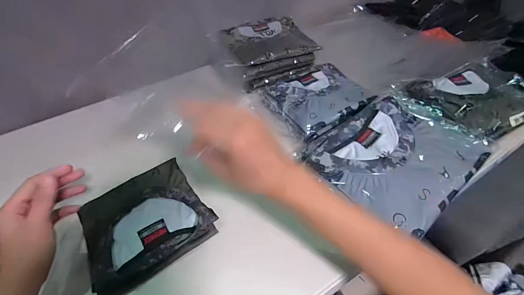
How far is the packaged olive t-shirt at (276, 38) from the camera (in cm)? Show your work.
Edges: (226, 62), (316, 42)
Actual span ≈ 22.4 cm
Apparent span = sqrt((316 - 226)^2 + (62 - 42)^2) = 92 px
Focal length ≈ 270 px
Depth = focal length * actual span / apparent span = 270 * 22.4 / 92 = 65.7 cm
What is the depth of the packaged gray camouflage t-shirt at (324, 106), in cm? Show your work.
Edges: (259, 93), (376, 97)
Actual span ≈ 25.6 cm
Apparent span = sqrt((376 - 259)^2 + (97 - 93)^2) = 117 px
Depth = focal length * actual span / apparent span = 270 * 25.6 / 117 = 59.1 cm
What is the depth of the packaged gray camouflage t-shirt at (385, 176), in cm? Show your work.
Edges: (308, 144), (435, 220)
Actual span ≈ 25.1 cm
Apparent span = sqrt((435 - 308)^2 + (220 - 144)^2) = 148 px
Depth = focal length * actual span / apparent span = 270 * 25.1 / 148 = 45.8 cm
